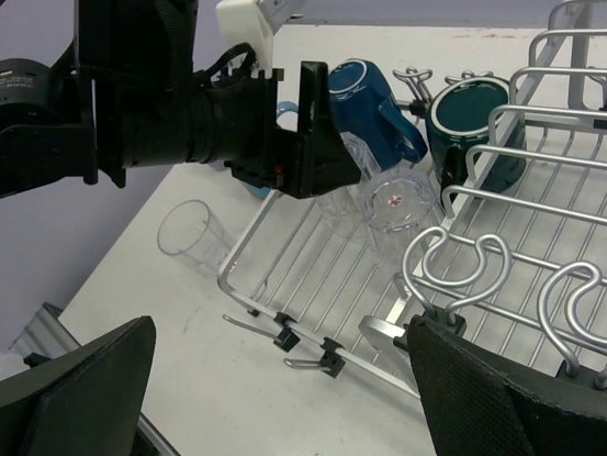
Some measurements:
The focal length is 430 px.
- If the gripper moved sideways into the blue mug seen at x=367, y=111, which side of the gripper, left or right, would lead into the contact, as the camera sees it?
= right
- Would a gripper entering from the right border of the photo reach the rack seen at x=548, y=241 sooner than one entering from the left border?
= yes
